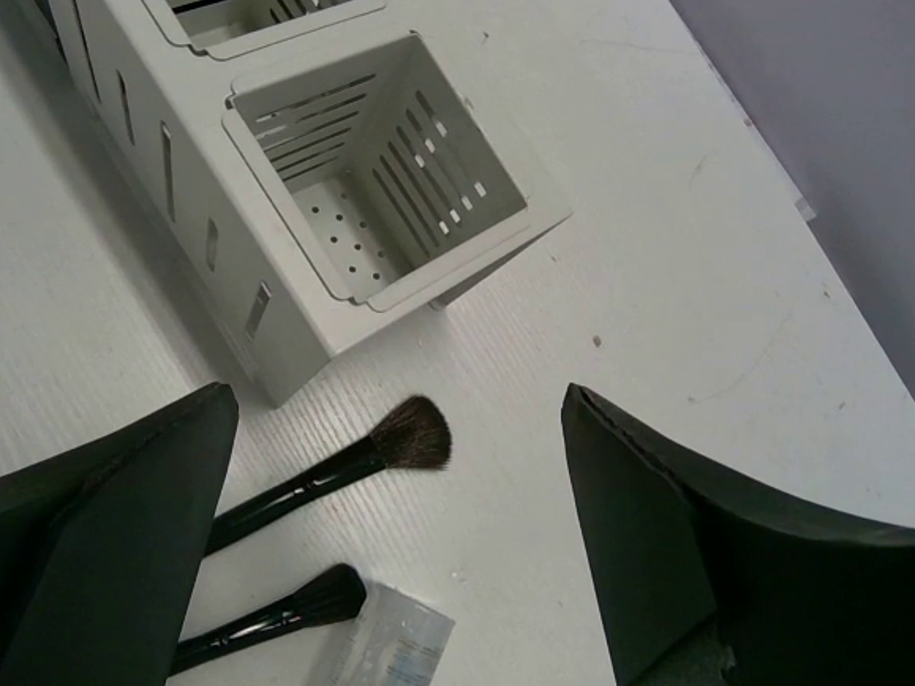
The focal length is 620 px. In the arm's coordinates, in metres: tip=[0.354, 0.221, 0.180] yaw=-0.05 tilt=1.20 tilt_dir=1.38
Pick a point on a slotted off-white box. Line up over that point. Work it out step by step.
Slotted off-white box: at (340, 180)
Where the gripper would land: (295, 457)
Gap right in the image: about 0.009 m
Gap up in the image: about 0.135 m
Image right, in the arm's axes = (cos(yaw), sin(yaw)) = (cos(-0.05), sin(-0.05)) = (0.999, -0.050)
Image up, in the arm's axes = (-sin(yaw), cos(yaw)) = (0.050, 0.999)
Move = gap right * image right + gap up * image up = 0.009 * (0.999, -0.050) + 0.135 * (0.050, 0.999) = (0.016, 0.134) m
Target = tip + move = (0.354, 0.221) + (0.016, 0.134) = (0.370, 0.355) m
Length of the move = sqrt(0.016^2 + 0.134^2) = 0.135 m
Lined up before moving (within 0.02 m)? 0.135 >= 0.02, so no
